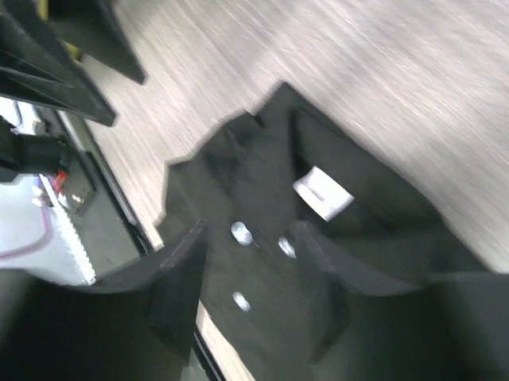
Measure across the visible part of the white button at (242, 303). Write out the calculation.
Actual size ≈ 2.0 cm
Endpoints: (235, 293), (248, 311)
Apparent size = √((248 - 235)² + (311 - 293)²) = 22 px
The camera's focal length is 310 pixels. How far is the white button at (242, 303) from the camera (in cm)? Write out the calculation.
Distance from the camera = focal length · actual size / apparent size = 310 · 2.0 / 22 = 28.2 cm
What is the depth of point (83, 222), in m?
0.474
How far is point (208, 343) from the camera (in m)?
0.356
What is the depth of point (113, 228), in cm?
43.7
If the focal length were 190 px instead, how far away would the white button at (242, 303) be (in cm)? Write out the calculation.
Distance from the camera = focal length · actual size / apparent size = 190 · 2.0 / 22 = 17.3 cm
